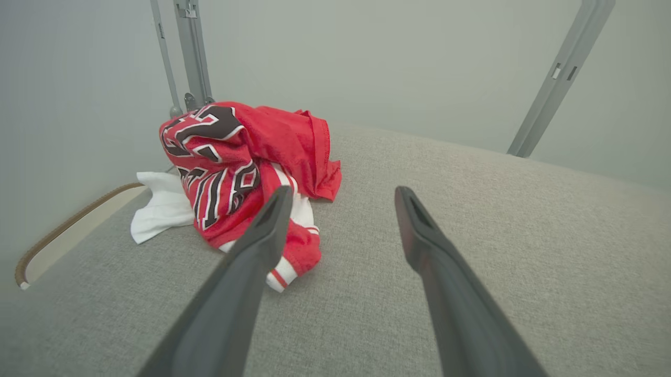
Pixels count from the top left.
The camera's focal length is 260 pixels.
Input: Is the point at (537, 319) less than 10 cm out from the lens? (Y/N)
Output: N.
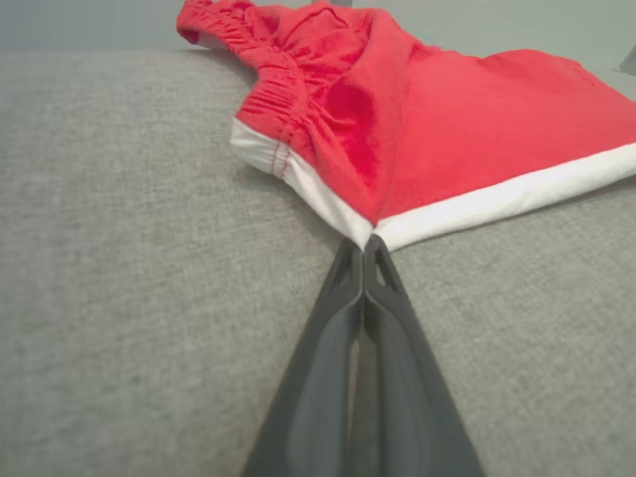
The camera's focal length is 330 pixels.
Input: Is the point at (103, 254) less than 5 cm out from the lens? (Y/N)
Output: N.
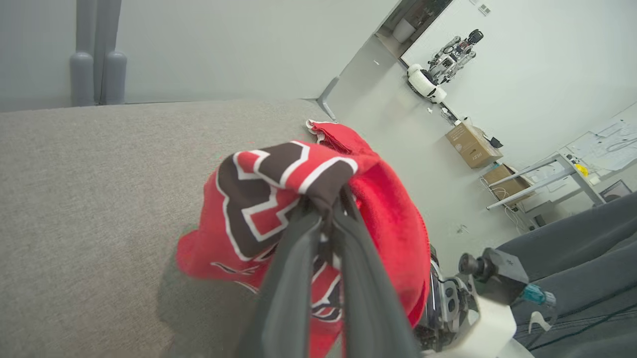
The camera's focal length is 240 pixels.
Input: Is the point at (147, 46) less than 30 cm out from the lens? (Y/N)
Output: N.
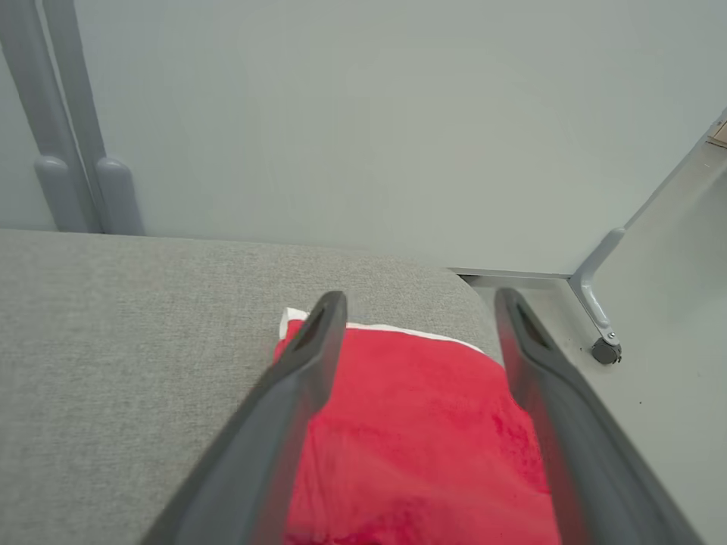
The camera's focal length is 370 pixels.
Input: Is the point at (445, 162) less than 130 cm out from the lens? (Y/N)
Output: Y.
